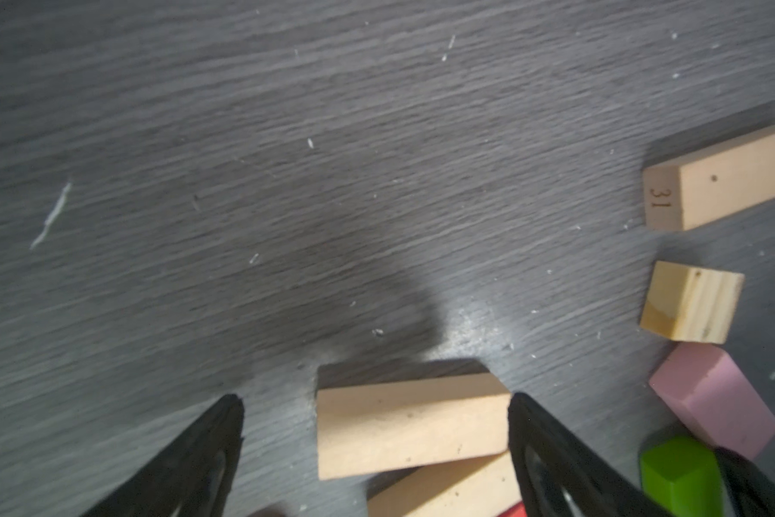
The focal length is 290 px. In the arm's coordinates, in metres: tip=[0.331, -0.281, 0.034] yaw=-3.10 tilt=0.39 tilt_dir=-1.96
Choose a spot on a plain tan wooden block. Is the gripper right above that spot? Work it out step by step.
Plain tan wooden block: pixel (392, 426)
Going straight down, the gripper lands at: (359, 384)
Gap right in the image ≈ 0.011 m
Gap up in the image ≈ -0.010 m
Image right, in the arm's axes = (cos(yaw), sin(yaw)) = (cos(-3.10), sin(-3.10)) = (-0.999, -0.042)
Image up, in the arm's axes = (-sin(yaw), cos(yaw)) = (0.042, -0.999)
Move = gap right × image right + gap up × image up = 0.011 × (-0.999, -0.042) + (-0.010) × (0.042, -0.999) = (-0.011, 0.010) m
Goal = tip + move = (0.331, -0.281) + (-0.011, 0.010) = (0.320, -0.271) m
Length of the move = √((-0.011)² + 0.010²) = 0.015 m
Lined up (within 0.02 m)? 0.015 < 0.02, so yes
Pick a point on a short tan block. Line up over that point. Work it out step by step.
Short tan block: pixel (693, 295)
Going straight down, the gripper lands at: (359, 384)
Gap right in the image ≈ 0.138 m
Gap up in the image ≈ 0.029 m
Image right, in the arm's axes = (cos(yaw), sin(yaw)) = (cos(-3.10), sin(-3.10)) = (-0.999, -0.042)
Image up, in the arm's axes = (-sin(yaw), cos(yaw)) = (0.042, -0.999)
Move = gap right × image right + gap up × image up = 0.138 × (-0.999, -0.042) + 0.029 × (0.042, -0.999) = (-0.137, -0.035) m
Goal = tip + move = (0.331, -0.281) + (-0.137, -0.035) = (0.194, -0.316) m
Length of the move = √((-0.137)² + (-0.035)²) = 0.141 m
Lined up before moving (within 0.02 m)? 0.141 ≥ 0.02, so no
